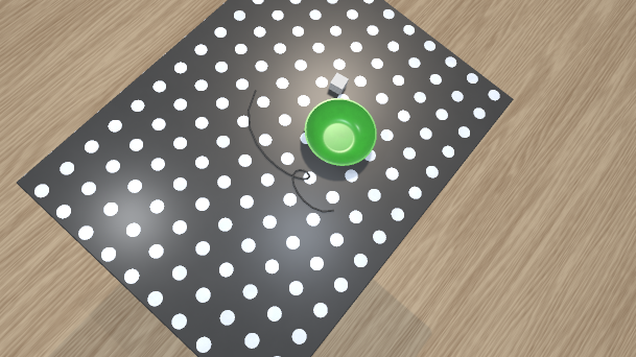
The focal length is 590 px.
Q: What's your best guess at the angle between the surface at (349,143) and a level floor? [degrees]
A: 1
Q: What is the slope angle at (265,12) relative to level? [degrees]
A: 0
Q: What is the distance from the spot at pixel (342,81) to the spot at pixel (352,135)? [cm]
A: 10.5
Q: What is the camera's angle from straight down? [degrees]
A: 18
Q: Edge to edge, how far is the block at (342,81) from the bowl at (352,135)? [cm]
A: 2.3
